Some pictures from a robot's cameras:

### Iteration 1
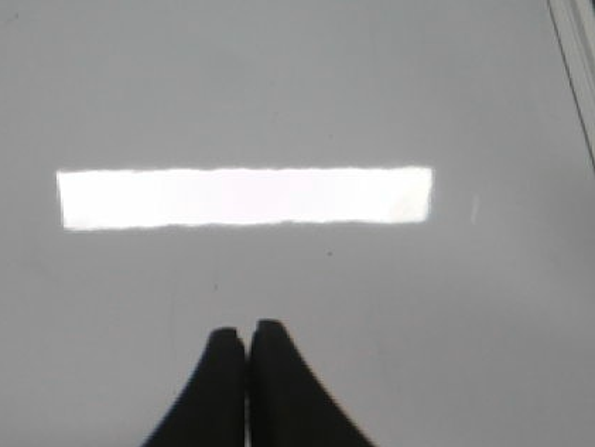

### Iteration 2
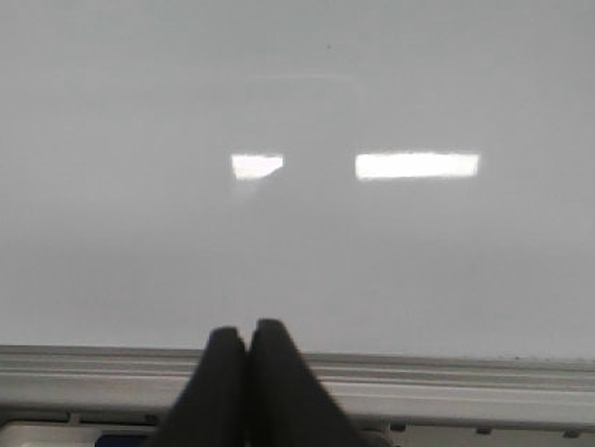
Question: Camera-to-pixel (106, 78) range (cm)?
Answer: Roughly 20.3 cm.

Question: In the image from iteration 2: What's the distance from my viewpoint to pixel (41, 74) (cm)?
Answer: Around 20.3 cm.

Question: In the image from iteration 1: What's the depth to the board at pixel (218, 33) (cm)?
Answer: It's roughly 30.9 cm from the lens.

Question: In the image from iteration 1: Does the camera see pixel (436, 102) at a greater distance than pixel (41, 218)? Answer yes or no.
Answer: Yes.

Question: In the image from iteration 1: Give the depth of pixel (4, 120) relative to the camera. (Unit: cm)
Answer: Looks like 27.4 cm.

